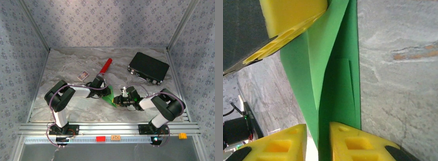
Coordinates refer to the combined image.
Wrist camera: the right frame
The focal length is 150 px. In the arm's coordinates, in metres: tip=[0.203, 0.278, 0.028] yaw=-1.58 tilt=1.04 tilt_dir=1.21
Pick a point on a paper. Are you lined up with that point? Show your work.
Paper: pixel (335, 80)
Going straight down, the gripper lands at: (321, 129)
Error right in the picture ≈ 0.004 m
Error up in the picture ≈ 0.030 m
Picture right, in the arm's axes = (cos(yaw), sin(yaw)) = (cos(-1.58), sin(-1.58)) = (-0.009, -1.000)
Picture up, in the arm's axes = (-sin(yaw), cos(yaw)) = (1.000, -0.009)
Move = error right × picture right + error up × picture up = 0.004 × (-0.009, -1.000) + 0.030 × (1.000, -0.009) = (0.030, -0.004) m
Target = tip + move = (0.203, 0.278) + (0.030, -0.004) = (0.233, 0.274) m
Length of the move = √(0.030² + (-0.004)²) = 0.030 m
Lined up (within 0.02 m)? 0.030 ≥ 0.02, so no
